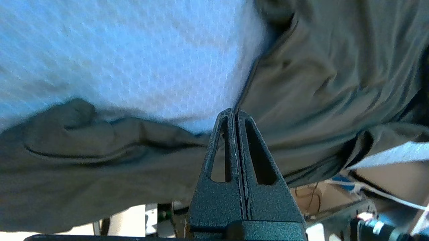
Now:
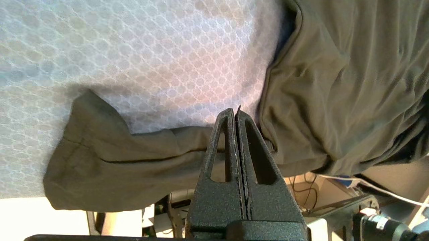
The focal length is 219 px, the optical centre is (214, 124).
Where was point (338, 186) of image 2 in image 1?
[341, 191]
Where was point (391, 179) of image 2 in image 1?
[393, 183]
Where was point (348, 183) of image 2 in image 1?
[351, 188]
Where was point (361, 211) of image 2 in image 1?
[358, 215]
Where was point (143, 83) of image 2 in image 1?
[141, 106]
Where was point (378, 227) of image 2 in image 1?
[374, 231]
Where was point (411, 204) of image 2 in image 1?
[413, 209]
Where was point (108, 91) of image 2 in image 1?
[112, 113]
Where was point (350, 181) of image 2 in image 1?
[353, 186]
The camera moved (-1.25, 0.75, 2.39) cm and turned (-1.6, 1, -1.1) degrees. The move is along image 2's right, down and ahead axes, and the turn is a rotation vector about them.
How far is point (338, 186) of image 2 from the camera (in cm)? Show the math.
Match in image 1: (341, 191)
Lens distortion: small
Without the rotation = (341, 191) rotated by (1.6, -1, 1.1) degrees = (334, 186)
Disparity in x = 334 - 338 = -4 px, too small to triangulate
Estimated depth ~ 127.7 cm
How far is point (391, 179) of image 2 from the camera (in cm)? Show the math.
Match in image 1: (393, 183)
Lens distortion: small
Without the rotation = (393, 183) rotated by (1.6, -1, 1.1) degrees = (384, 179)
Disparity in x = 384 - 391 = -7 px, too small to triangulate
Estimated depth ~ 105.3 cm
